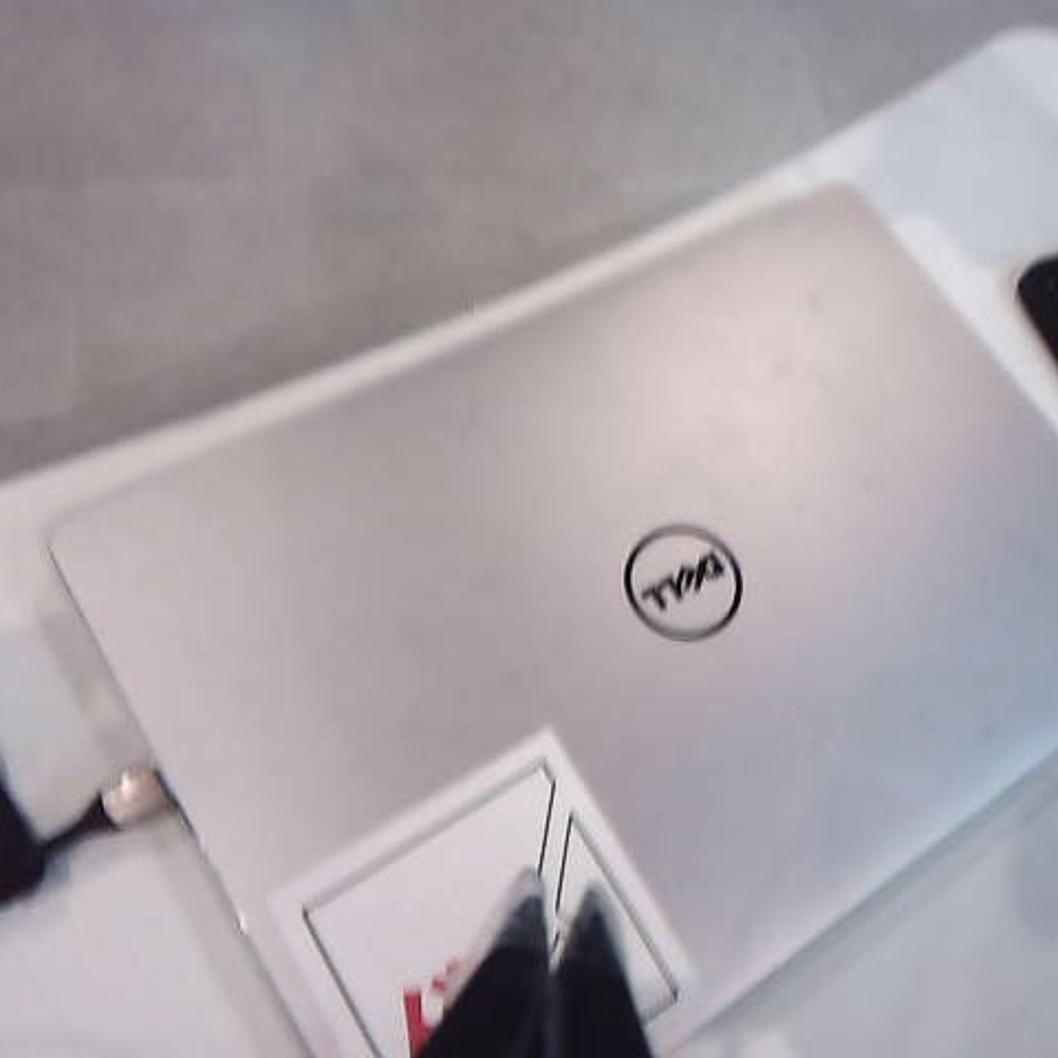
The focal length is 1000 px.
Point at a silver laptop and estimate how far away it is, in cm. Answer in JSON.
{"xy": [688, 594], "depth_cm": 33.2}
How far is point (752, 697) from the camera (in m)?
0.323
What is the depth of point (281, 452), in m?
0.326
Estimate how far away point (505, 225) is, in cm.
123.6
